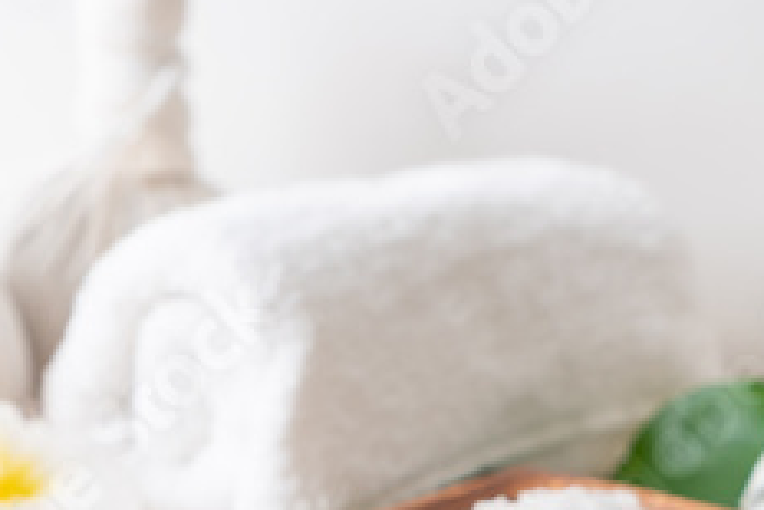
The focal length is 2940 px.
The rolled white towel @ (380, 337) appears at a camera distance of 79 cm.
